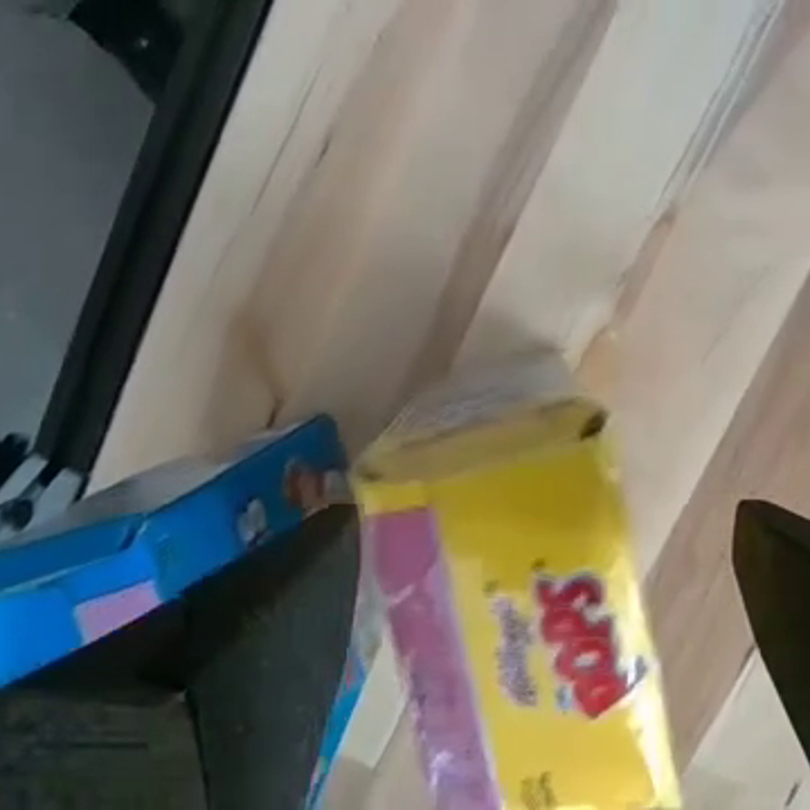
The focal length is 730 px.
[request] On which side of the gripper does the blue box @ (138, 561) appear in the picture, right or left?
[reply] left
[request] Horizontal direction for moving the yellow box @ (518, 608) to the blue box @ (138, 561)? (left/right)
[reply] left
